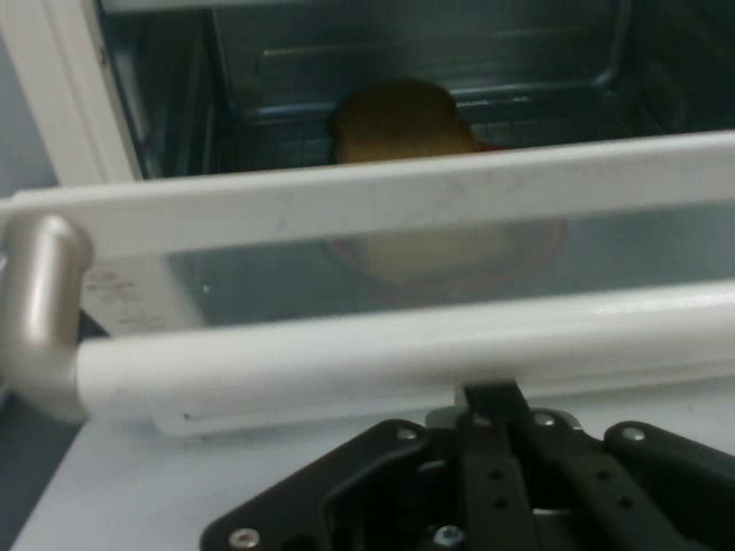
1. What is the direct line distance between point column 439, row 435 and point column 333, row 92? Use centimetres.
55.1
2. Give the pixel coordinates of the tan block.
column 397, row 122
